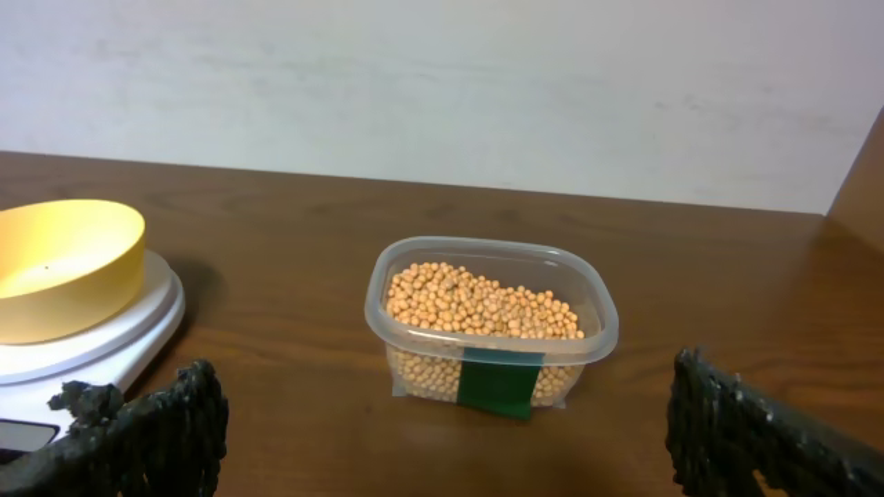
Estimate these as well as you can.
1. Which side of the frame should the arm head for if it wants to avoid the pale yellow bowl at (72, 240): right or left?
right
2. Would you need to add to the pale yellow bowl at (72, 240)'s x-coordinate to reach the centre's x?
yes
